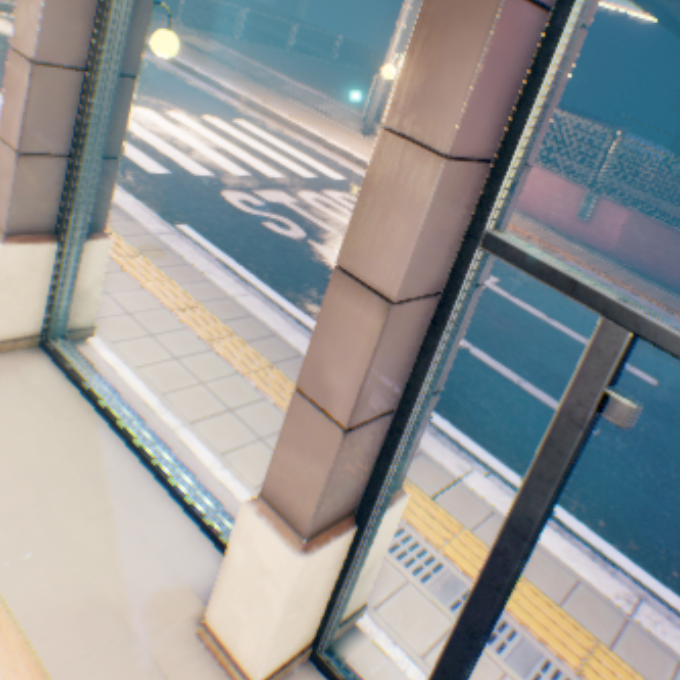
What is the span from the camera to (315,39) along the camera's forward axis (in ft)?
98.0

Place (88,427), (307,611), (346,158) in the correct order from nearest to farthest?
1. (307,611)
2. (88,427)
3. (346,158)

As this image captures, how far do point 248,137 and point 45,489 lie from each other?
33.1 ft

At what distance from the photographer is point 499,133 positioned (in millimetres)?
2260

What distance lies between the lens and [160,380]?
501cm

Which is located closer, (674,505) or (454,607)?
(454,607)

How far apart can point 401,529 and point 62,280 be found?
2.83 meters

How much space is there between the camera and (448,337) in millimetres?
2644

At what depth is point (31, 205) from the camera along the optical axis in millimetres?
4352

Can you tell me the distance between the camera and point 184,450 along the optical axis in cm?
448

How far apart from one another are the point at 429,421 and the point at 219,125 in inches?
362

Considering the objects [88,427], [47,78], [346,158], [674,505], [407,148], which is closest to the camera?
[407,148]

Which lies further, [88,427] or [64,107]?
[88,427]

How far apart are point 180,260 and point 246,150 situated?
19.1 ft

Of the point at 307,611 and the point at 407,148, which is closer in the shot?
the point at 407,148

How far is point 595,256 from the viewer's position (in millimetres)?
12024

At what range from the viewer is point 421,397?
2760mm

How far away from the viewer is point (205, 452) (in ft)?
14.8

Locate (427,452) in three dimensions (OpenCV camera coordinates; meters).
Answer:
(0.70, 0.82, 5.17)

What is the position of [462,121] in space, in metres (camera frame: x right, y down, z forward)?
(0.41, -0.73, 2.05)

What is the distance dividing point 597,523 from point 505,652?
1946 millimetres

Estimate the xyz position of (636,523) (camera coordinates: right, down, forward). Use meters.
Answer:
(2.49, 1.50, 5.50)

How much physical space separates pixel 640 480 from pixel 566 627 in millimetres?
2508
